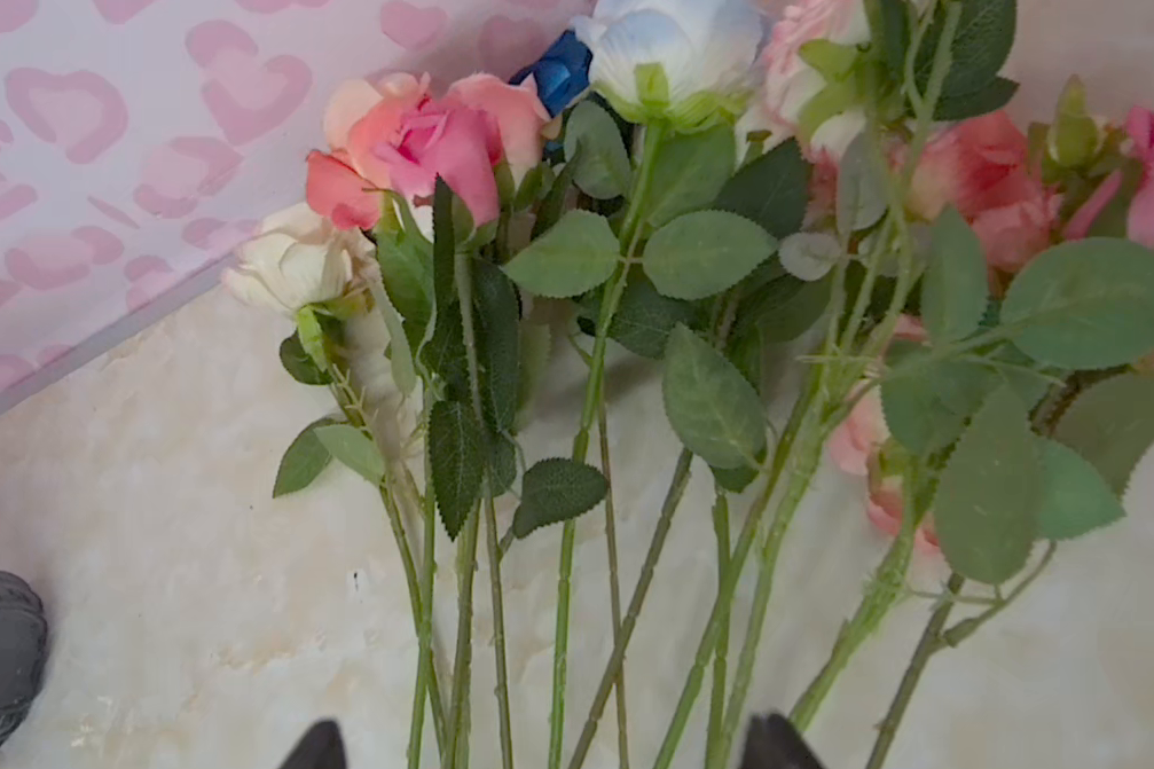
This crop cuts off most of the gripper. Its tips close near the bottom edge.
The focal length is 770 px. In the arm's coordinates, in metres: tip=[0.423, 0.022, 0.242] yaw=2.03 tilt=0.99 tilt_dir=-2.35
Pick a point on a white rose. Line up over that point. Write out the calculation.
White rose: at (673, 20)
Where the gripper would land: (808, 726)
Error right in the image ≈ -0.002 m
Error up in the image ≈ 0.237 m
Image right, in the arm's axes = (cos(yaw), sin(yaw)) = (cos(2.03), sin(2.03)) = (-0.443, 0.896)
Image up, in the arm's axes = (-sin(yaw), cos(yaw)) = (-0.896, -0.443)
Move = error right × image right + error up × image up = -0.002 × (-0.443, 0.896) + 0.237 × (-0.896, -0.443) = (-0.211, -0.107) m
Target = tip + move = (0.423, 0.022) + (-0.211, -0.107) = (0.212, -0.085) m
Distance to move = √((-0.211)² + (-0.107)²) = 0.237 m
Lined up before the move (within 0.02 m)? 0.237 ≥ 0.02, so no
